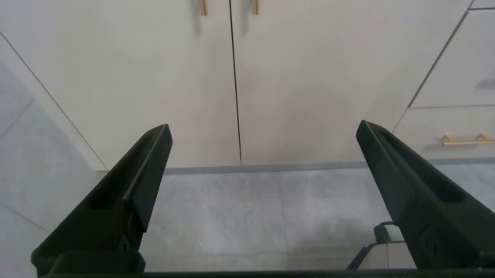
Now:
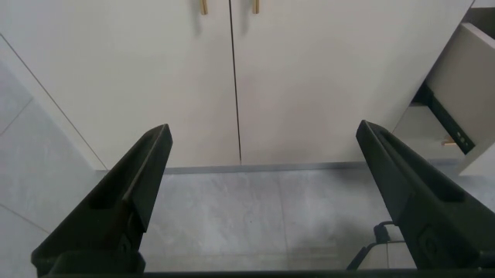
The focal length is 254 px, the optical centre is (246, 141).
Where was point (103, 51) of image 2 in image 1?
[104, 52]
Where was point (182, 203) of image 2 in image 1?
[183, 203]
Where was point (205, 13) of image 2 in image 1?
[205, 14]
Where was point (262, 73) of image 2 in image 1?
[262, 74]
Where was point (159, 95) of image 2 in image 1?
[160, 96]
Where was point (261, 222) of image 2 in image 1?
[261, 222]
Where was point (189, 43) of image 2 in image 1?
[189, 44]
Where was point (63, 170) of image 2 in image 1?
[64, 170]
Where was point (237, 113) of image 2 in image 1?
[238, 114]
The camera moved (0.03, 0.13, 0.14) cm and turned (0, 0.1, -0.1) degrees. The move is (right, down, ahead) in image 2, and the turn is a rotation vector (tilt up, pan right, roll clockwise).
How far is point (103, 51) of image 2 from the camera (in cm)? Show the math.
In image 1: (104, 52)
Lens distortion: small
Without the rotation = (104, 52) rotated by (0, -0.1, 0.1) degrees = (104, 52)
Disparity in x = 104 − 103 = 1 px, too small to triangulate
Depth ≈ 44.0 cm
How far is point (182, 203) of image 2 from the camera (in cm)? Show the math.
In image 1: (183, 203)
Lens distortion: small
Without the rotation = (183, 203) rotated by (0, -0.1, 0.1) degrees = (182, 203)
Disparity in x = 182 − 182 = 0 px, too small to triangulate
Depth ≈ 76.2 cm
